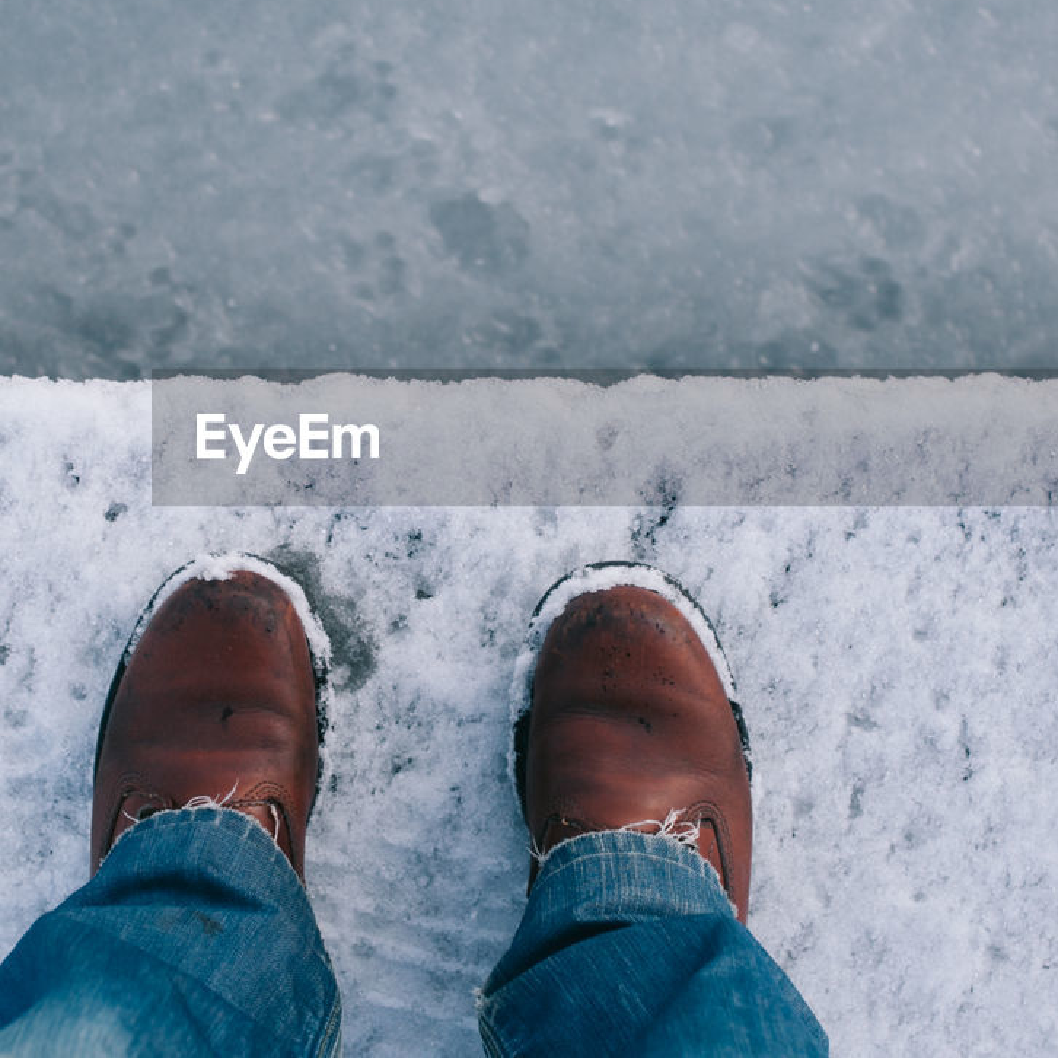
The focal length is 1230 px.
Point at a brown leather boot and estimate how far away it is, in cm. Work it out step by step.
Position in the image: (633, 732)
Opposite edges: (563, 583), (738, 918)
Size in the image = sqrt((738 - 563)^2 + (918 - 583)^2) = 378 px
Real size ≈ 18.6 cm
Distance = focal length * real size / size in the image = 1230 * 18.6 / 378 = 60.5 cm
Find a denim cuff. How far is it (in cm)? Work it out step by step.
Position in the image: (636, 866)
Opposite edges: (548, 856), (722, 883)
Size in the image = sqrt((722 - 548)^2 + (883 - 856)^2) = 176 px
Real size ≈ 8.0 cm
Distance = focal length * real size / size in the image = 1230 * 8.0 / 176 = 55.9 cm
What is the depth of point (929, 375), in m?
0.66
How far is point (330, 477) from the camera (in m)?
0.64
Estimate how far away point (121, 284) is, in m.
0.66
